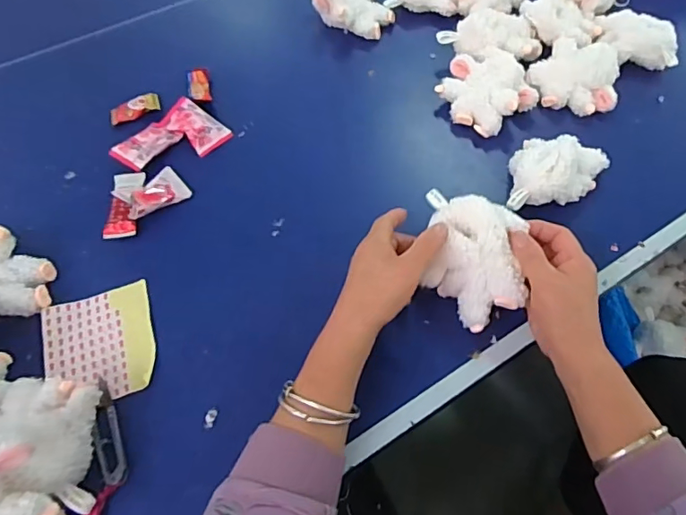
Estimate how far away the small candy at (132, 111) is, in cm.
69.3
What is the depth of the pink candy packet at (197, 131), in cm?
66.7
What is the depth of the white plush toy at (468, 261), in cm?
49.5
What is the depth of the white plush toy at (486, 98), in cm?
68.2
